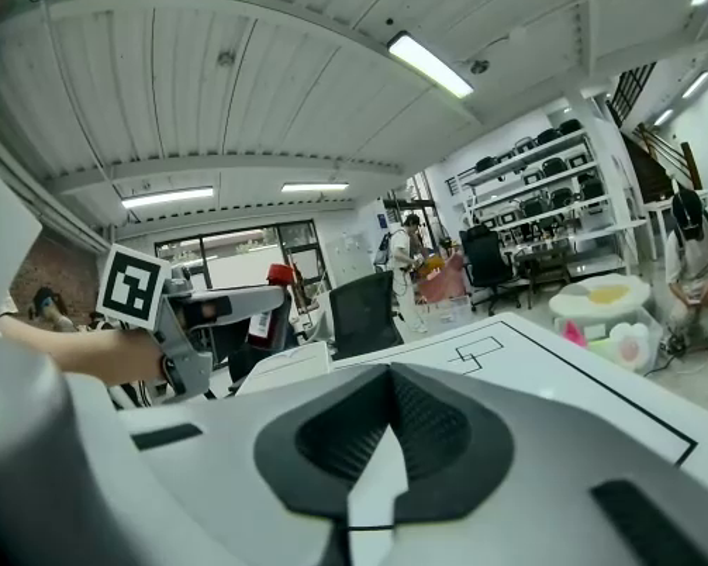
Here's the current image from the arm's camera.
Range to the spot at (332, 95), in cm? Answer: 175.4 centimeters
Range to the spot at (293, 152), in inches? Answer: 105.7 inches
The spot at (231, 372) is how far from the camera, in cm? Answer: 141.3 centimeters
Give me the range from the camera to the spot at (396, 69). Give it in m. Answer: 1.319 meters
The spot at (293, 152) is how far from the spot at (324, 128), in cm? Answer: 61.1 centimeters
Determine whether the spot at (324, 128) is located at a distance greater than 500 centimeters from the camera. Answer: no
